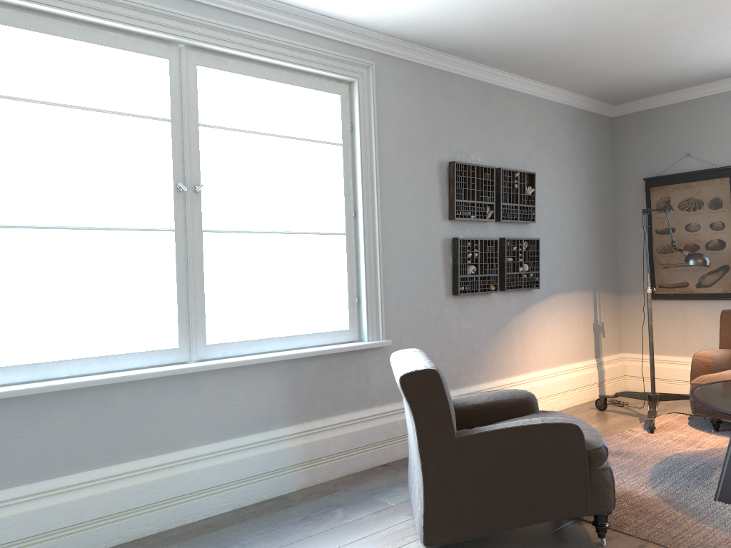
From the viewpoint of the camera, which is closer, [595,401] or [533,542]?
[533,542]

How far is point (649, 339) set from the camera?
15.9 ft

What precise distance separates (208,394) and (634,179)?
4602mm

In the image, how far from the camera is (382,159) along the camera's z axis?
4.13m

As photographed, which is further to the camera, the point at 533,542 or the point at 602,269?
the point at 602,269

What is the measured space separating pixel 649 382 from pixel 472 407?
3393 mm

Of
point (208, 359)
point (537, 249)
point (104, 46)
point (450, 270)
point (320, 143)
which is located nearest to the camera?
point (104, 46)

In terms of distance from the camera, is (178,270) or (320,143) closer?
(178,270)

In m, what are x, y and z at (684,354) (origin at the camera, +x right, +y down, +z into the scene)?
(2.87, 0.76, 5.71)

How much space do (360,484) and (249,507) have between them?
652 millimetres

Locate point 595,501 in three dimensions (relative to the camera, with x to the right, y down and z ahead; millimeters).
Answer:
(952, 963, 2626)

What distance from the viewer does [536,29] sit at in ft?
13.4

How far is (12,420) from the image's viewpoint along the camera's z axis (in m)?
2.67

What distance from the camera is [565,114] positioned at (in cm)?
562

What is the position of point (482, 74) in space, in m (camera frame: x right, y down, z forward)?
(0.89, -1.49, 4.81)

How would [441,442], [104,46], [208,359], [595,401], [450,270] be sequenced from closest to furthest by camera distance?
1. [441,442]
2. [104,46]
3. [208,359]
4. [450,270]
5. [595,401]

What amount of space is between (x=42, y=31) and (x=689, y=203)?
5153 millimetres

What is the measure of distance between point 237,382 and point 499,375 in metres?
2.28

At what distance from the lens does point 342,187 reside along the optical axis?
3.97 meters

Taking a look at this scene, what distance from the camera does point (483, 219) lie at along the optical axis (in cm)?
471

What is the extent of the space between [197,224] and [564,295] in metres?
3.45

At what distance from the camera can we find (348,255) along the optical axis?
396cm

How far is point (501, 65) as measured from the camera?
4.76m
